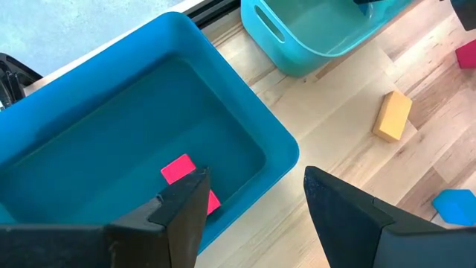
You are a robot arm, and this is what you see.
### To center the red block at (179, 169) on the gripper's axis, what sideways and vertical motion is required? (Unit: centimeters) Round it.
It's 7 centimeters to the left and 5 centimeters down in the gripper's frame.

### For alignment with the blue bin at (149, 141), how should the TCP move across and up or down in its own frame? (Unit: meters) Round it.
In the gripper's own frame, pointing the fingers straight at the blue bin at (149, 141) calls for a shift of 0.11 meters to the left and 0.04 meters down.

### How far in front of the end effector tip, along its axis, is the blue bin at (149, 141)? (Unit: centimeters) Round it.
I'd say 15 centimeters.

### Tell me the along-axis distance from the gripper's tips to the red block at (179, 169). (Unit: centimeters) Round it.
11 centimeters forward.

